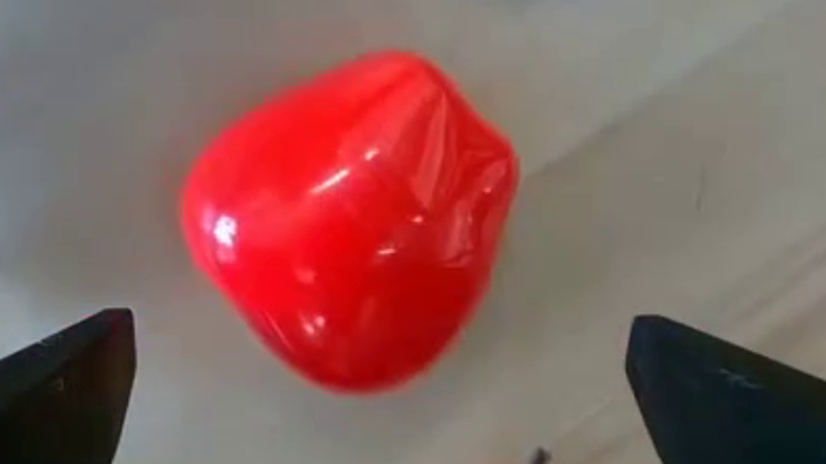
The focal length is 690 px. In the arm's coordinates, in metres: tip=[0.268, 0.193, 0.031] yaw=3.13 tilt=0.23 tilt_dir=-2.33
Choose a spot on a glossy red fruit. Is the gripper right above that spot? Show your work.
Glossy red fruit: at (348, 195)
Spot straight below the gripper: (381, 354)
Error right in the picture ≈ -0.006 m
Error up in the picture ≈ 0.027 m
Picture right, in the arm's axes = (cos(yaw), sin(yaw)) = (cos(3.13), sin(3.13)) = (-1.000, 0.012)
Picture up, in the arm's axes = (-sin(yaw), cos(yaw)) = (-0.012, -1.000)
Move = error right * picture right + error up * picture up = -0.006 * (-1.000, 0.012) + 0.027 * (-0.012, -1.000) = (0.006, -0.027) m
New position = tip + move = (0.268, 0.193) + (0.006, -0.027) = (0.274, 0.166) m
Distance to move = sqrt(0.006^2 + (-0.027)^2) = 0.028 m
Lined up (within 0.02 m)? 0.028 >= 0.02, so no
